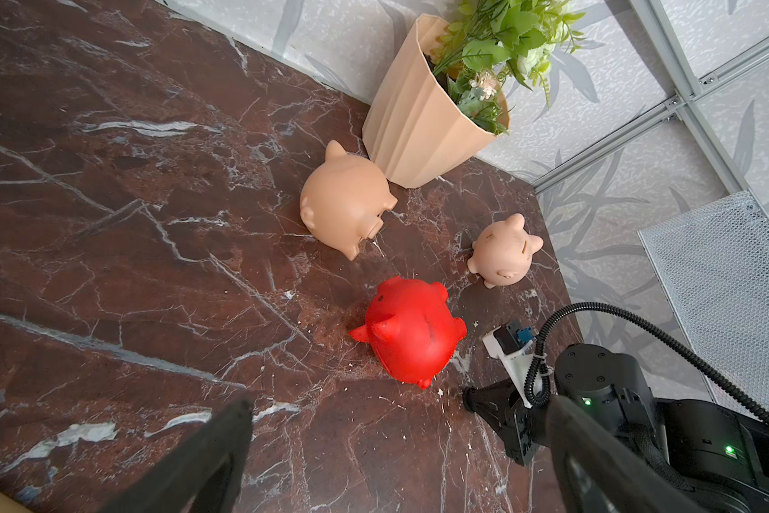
What's the minimum gripper opening that fits around the red piggy bank at x=412, y=330? Report lengths in metres.
=> 0.109 meters.
Ranking the flowerpot and the peach-tan piggy bank at x=347, y=197 by distance from the camera, which comes out farther?
=> The flowerpot.
Could you estimate how far the red piggy bank at x=412, y=330 is from the camera? Report lengths in metres.
=> 0.321 meters.
More than 0.05 meters wide: is that true of the peach-tan piggy bank at x=347, y=197? Yes or no?
=> Yes.
